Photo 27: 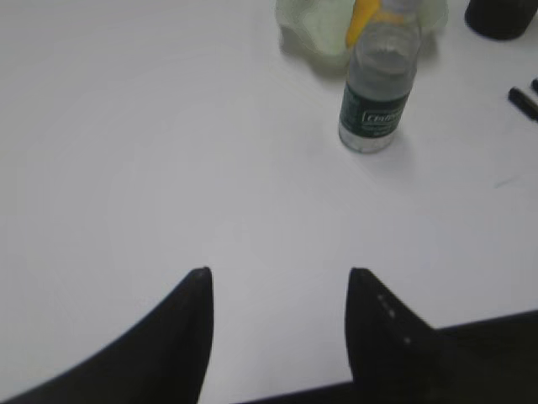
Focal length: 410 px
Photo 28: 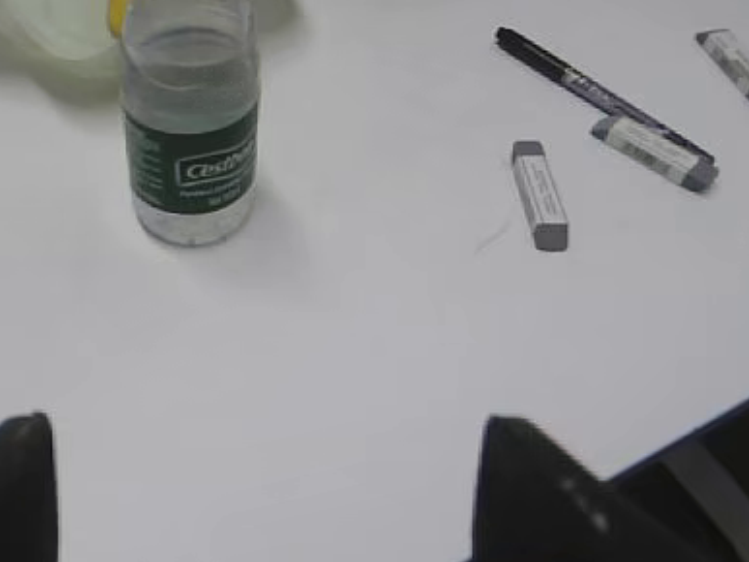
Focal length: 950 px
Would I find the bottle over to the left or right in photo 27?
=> Right
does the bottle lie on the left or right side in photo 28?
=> Left
